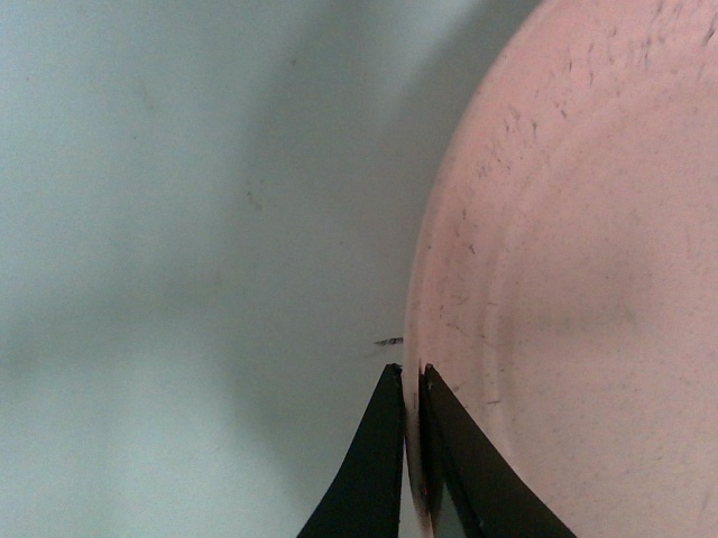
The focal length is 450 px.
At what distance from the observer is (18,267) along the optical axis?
3.84 inches

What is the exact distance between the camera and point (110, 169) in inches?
3.94

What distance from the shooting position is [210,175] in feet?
0.341

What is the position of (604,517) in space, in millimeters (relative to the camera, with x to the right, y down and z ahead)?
(66, 65, 120)

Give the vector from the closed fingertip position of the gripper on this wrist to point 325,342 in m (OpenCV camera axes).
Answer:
(-0.017, -0.005, 0.008)

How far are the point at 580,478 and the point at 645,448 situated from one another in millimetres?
20

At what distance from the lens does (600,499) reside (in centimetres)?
11.9

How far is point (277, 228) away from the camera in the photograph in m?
0.107

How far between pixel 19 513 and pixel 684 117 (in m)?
0.189

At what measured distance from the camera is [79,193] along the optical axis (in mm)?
99

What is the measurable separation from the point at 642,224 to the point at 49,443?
0.153 meters

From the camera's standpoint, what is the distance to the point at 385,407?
83 mm

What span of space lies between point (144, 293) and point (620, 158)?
0.124 m

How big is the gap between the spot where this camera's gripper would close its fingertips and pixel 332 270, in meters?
0.028

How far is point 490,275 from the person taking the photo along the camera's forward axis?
0.112 meters

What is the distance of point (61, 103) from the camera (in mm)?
98

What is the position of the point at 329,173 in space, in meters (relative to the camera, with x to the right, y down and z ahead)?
(-0.007, -0.025, 0.108)

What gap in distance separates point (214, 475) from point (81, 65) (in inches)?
3.88

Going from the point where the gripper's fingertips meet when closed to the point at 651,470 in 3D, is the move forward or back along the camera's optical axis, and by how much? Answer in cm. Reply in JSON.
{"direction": "forward", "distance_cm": 1.8}

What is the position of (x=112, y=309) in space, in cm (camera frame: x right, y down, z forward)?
(-5.6, 0.8, 10.1)

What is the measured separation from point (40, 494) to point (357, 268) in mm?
88

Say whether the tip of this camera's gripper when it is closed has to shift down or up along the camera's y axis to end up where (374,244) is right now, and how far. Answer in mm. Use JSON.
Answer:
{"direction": "up", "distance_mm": 29}
